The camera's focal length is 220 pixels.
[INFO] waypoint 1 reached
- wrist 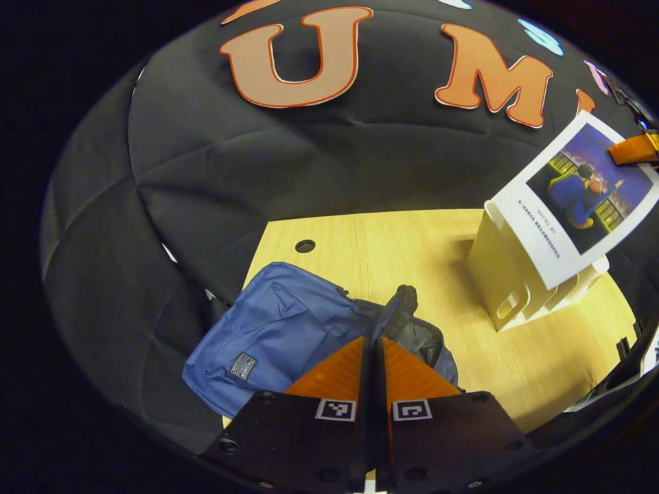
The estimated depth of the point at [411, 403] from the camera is 6.0 cm.
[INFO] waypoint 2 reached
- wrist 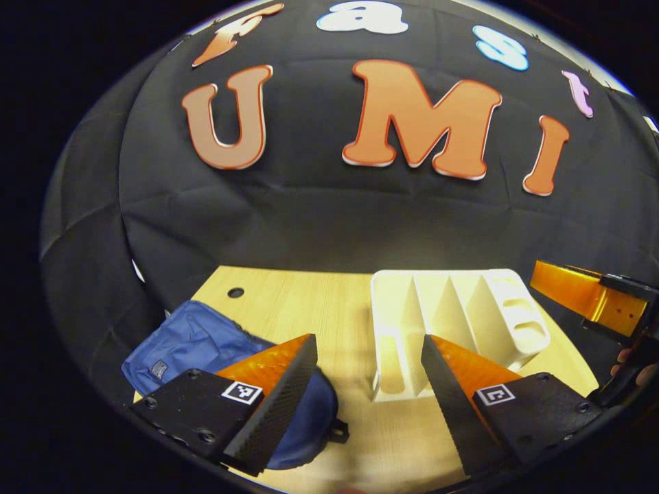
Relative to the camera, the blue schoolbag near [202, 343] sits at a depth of 34.1 cm.
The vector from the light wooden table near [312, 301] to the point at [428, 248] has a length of 39.6 cm.
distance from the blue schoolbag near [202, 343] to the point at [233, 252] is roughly 42.9 cm
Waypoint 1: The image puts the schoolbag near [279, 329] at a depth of 30.1 cm.
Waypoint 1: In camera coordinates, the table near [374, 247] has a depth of 56.0 cm.
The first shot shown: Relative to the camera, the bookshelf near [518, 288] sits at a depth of 25.9 cm.
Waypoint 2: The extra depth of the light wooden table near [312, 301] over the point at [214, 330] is 22.0 cm.
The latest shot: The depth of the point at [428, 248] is 63.7 cm.
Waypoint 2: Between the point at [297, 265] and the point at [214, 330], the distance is 39.4 cm.
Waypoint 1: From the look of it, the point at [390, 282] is 46.1 cm from the camera.
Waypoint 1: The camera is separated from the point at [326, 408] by 6.3 cm.
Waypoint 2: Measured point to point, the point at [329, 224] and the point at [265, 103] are 41.0 cm apart.
